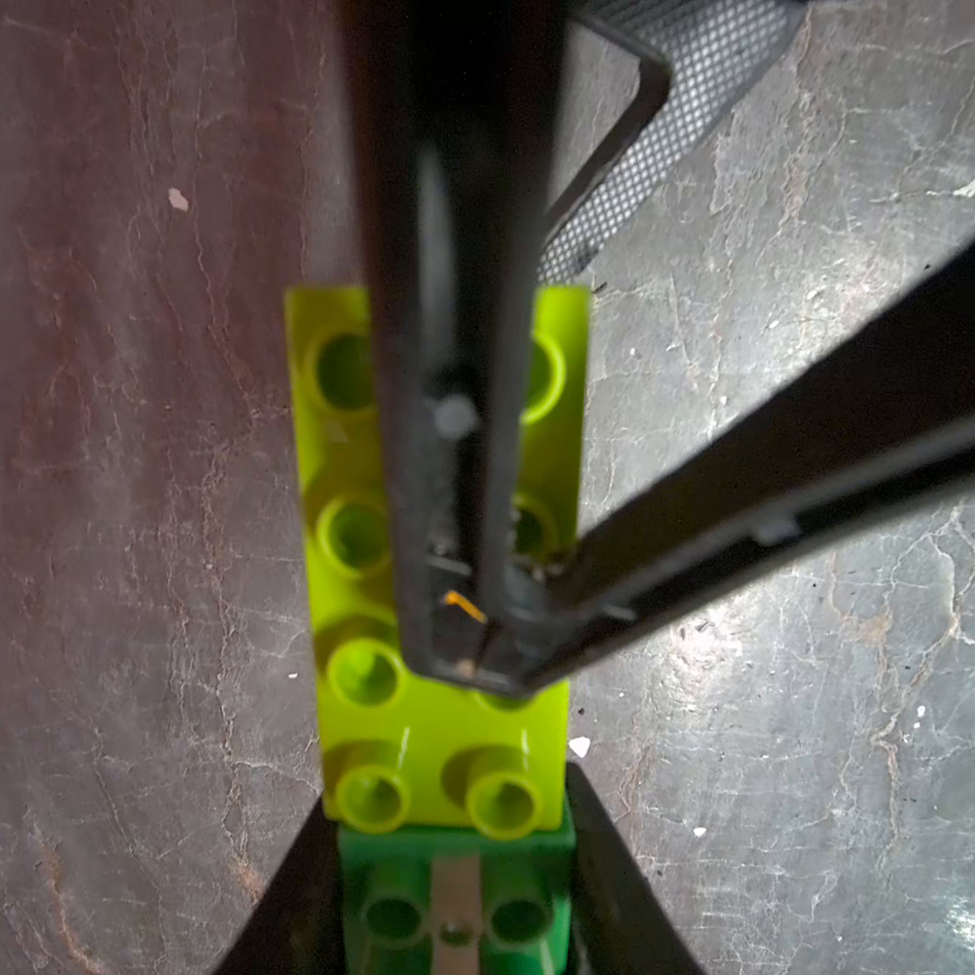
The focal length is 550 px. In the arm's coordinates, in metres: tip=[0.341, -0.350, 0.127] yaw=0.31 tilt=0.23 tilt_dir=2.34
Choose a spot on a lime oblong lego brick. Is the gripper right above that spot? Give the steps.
Lime oblong lego brick: at (436, 753)
Where the gripper would land: (455, 794)
Error right in the image ≈ 0.001 m
Error up in the image ≈ 0.026 m
Image right, in the arm's axes = (cos(yaw), sin(yaw)) = (cos(0.31), sin(0.31)) = (0.952, 0.305)
Image up, in the arm's axes = (-sin(yaw), cos(yaw)) = (-0.305, 0.952)
Move = error right * image right + error up * image up = 0.001 * (0.952, 0.305) + 0.026 * (-0.305, 0.952) = (-0.007, 0.025) m
Target = tip + move = (0.341, -0.350) + (-0.007, 0.025) = (0.334, -0.325) m
Distance to move = sqrt((-0.007)^2 + 0.025^2) = 0.026 m
Lined up (within 0.02 m)? 0.026 >= 0.02, so no
